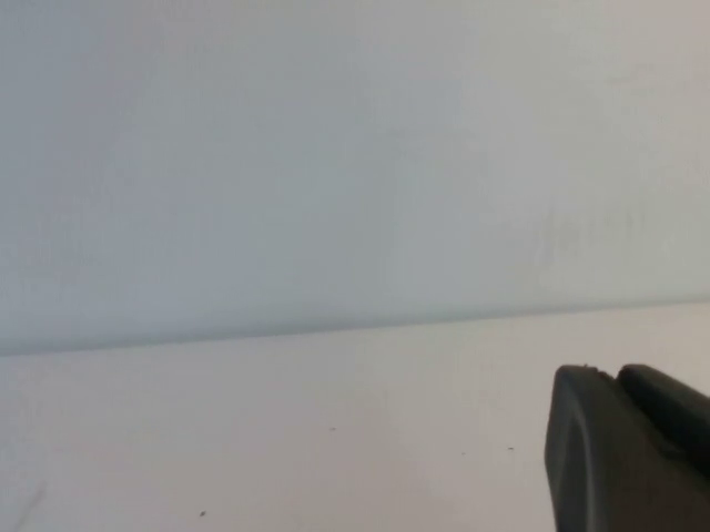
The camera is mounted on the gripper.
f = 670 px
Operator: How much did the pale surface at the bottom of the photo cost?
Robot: I can't tell its cost from the photo.
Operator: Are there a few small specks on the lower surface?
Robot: Yes, there are.
Operator: How far off is the surface at [118, 420] from whoever took this picture in cm?
Robot: 67.0 cm.
Operator: The surface at [175, 32] further away than the surface at [707, 221]?
Robot: No.
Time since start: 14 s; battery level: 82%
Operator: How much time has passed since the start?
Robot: 14 s have passed since the start.
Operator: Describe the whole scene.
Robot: A plain, pale surface with a few tiny marks fills the lower part of the view, and a smooth, light grey-blue upright surface rises behind it. A dark part, likely the gripper's fingers, pokes in at the lower right. No other separate objects stand out.
Operator: depth from camera for the surface at [29, 387]
(Unit: cm)
Robot: 74.7 cm.
Operator: What is the distance between the camera and the pale wall at [333, 143] in cm?
Robot: 73.0 cm.
